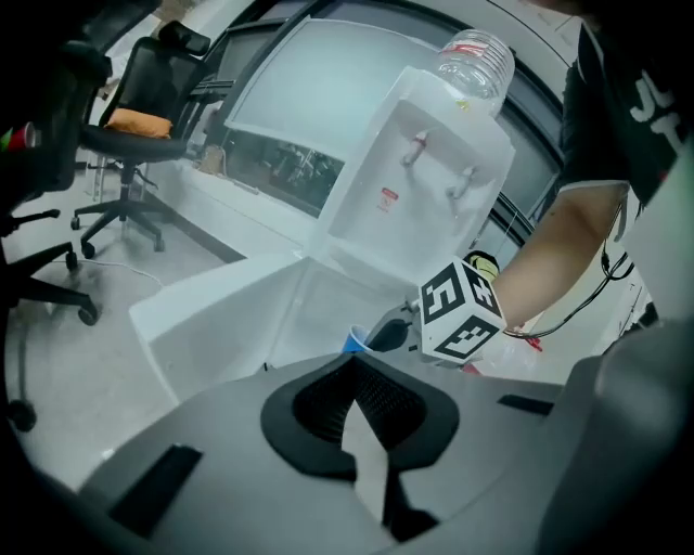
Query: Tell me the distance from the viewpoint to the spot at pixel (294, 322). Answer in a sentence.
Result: The spot at pixel (294, 322) lies at roughly 46.5 cm from the camera.
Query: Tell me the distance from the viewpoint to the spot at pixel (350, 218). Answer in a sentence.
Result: The spot at pixel (350, 218) lies at roughly 31.4 cm from the camera.
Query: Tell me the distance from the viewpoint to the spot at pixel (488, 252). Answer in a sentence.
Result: The spot at pixel (488, 252) lies at roughly 101.1 cm from the camera.
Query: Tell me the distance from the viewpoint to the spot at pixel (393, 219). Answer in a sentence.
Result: The spot at pixel (393, 219) lies at roughly 31.4 cm from the camera.
